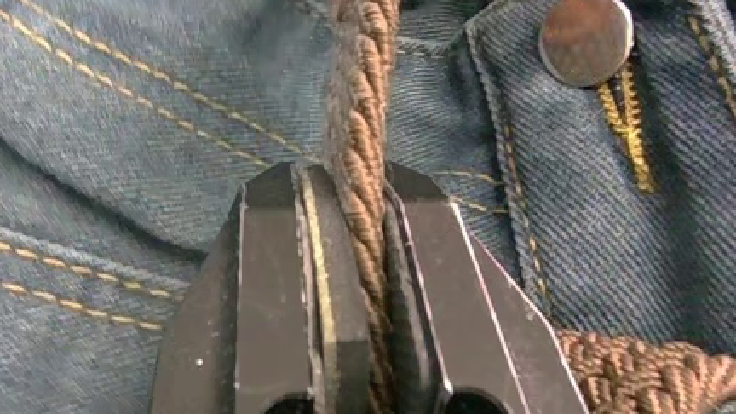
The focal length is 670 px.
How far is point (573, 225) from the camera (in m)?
0.110
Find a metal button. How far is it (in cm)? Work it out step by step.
Location: (588, 28)
Opposite edges: (540, 38), (632, 38)
Size in pixels = 632 - 540 = 92 px
Actual size: about 1.7 cm
Depth = focal length * actual size / size in pixels = 670 * 1.7 / 92 = 12.4 cm
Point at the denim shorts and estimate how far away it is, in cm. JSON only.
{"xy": [50, 33], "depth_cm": 11.8}
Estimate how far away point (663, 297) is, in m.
0.100
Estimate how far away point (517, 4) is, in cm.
13.1
